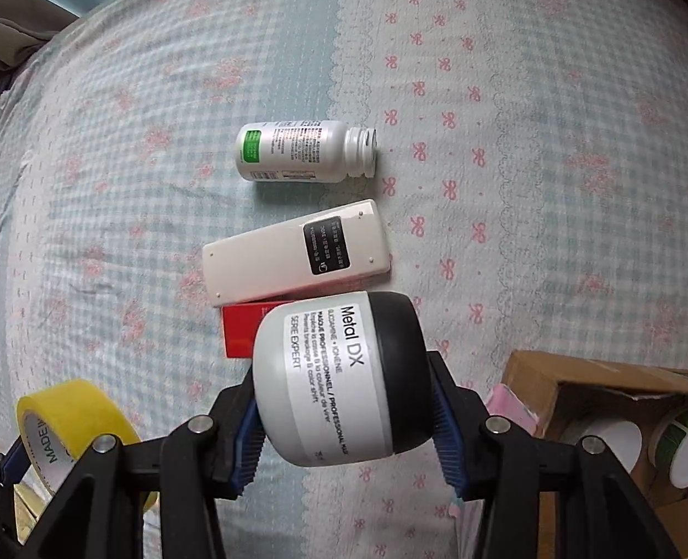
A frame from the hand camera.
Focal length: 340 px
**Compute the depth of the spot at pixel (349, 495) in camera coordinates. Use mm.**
258

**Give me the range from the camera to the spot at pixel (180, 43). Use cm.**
30.5

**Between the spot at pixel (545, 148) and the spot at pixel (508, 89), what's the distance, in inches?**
2.4

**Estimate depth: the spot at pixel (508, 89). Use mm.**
234

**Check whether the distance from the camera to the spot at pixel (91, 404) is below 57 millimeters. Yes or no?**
No

